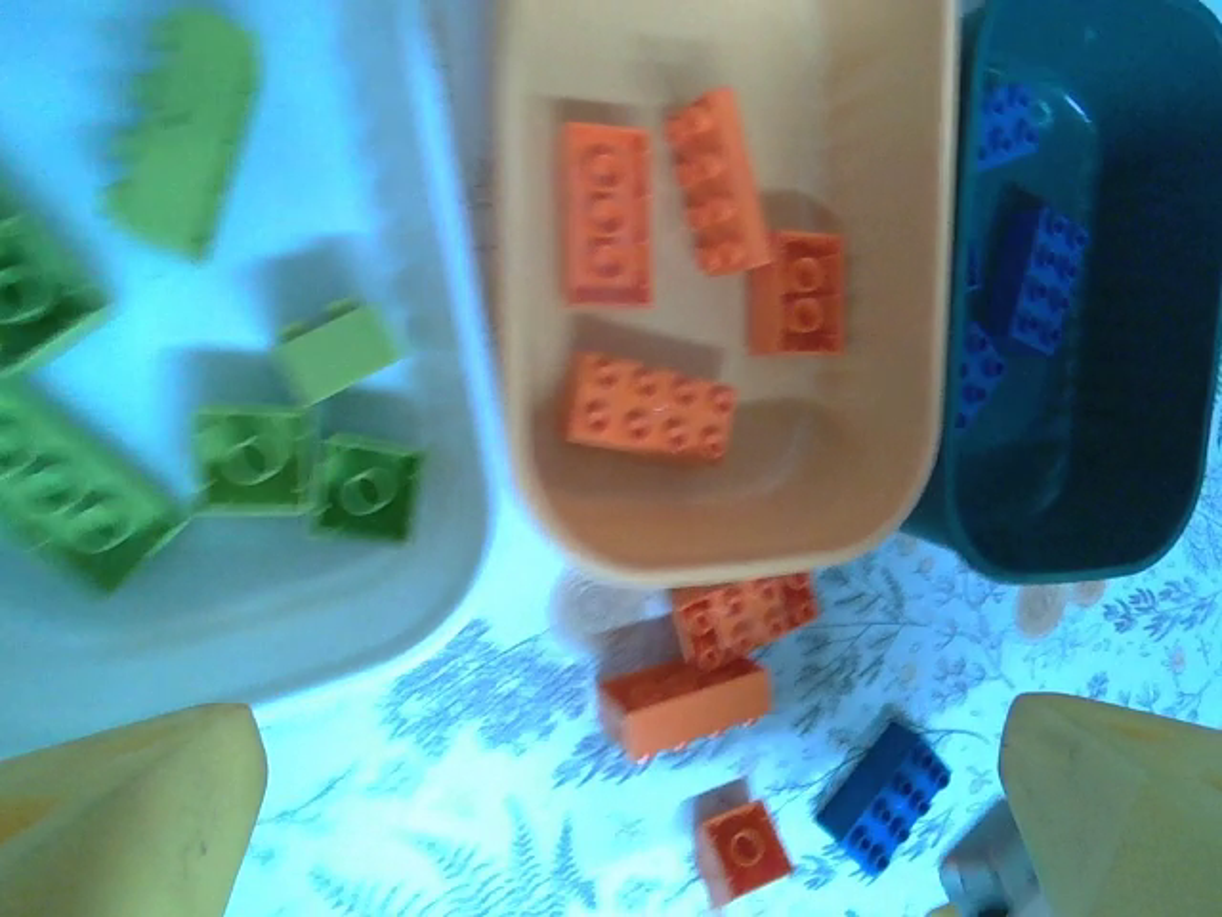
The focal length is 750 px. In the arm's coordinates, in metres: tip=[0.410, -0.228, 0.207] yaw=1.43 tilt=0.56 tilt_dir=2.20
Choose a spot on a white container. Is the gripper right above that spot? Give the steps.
White container: pixel (252, 610)
Spot straight below the gripper: (423, 537)
Gap right in the picture: about -0.052 m
Gap up in the picture: about -0.025 m
Picture right, in the arm's axes = (cos(yaw), sin(yaw)) = (cos(1.43), sin(1.43)) = (0.140, 0.990)
Picture up, in the arm's axes = (-sin(yaw), cos(yaw)) = (-0.990, 0.140)
Move = gap right * picture right + gap up * picture up = -0.052 * (0.140, 0.990) + (-0.025) * (-0.990, 0.140) = (0.017, -0.055) m
New position = tip + move = (0.410, -0.228) + (0.017, -0.055) = (0.427, -0.283) m
Distance to move = sqrt(0.017^2 + (-0.055)^2) = 0.058 m
Lined up (within 0.02 m)? 0.058 >= 0.02, so no
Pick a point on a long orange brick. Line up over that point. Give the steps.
Long orange brick: pixel (659, 707)
Spot straight below the gripper: (423, 537)
Gap right in the picture: about 0.084 m
Gap up in the picture: about -0.073 m
Picture right, in the arm's axes = (cos(yaw), sin(yaw)) = (cos(1.43), sin(1.43)) = (0.140, 0.990)
Picture up, in the arm's axes = (-sin(yaw), cos(yaw)) = (-0.990, 0.140)
Move = gap right * picture right + gap up * picture up = 0.084 * (0.140, 0.990) + (-0.073) * (-0.990, 0.140) = (0.084, 0.073) m
New position = tip + move = (0.410, -0.228) + (0.084, 0.073) = (0.494, -0.155) m
Distance to move = sqrt(0.084^2 + 0.073^2) = 0.111 m
Already lined up (within 0.02 m)? 0.111 >= 0.02, so no
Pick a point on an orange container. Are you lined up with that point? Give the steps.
Orange container: pixel (842, 85)
Spot straight below the gripper: (423, 537)
Gap right in the picture: about 0.172 m
Gap up in the picture: about 0.168 m
Picture right, in the arm's axes = (cos(yaw), sin(yaw)) = (cos(1.43), sin(1.43)) = (0.140, 0.990)
Picture up, in the arm's axes = (-sin(yaw), cos(yaw)) = (-0.990, 0.140)
Move = gap right * picture right + gap up * picture up = 0.172 * (0.140, 0.990) + 0.168 * (-0.990, 0.140) = (-0.142, 0.194) m
New position = tip + move = (0.410, -0.228) + (-0.142, 0.194) = (0.268, -0.034) m
Distance to move = sqrt((-0.142)^2 + 0.194^2) = 0.240 m
Lined up (within 0.02 m)? 0.240 >= 0.02, so no
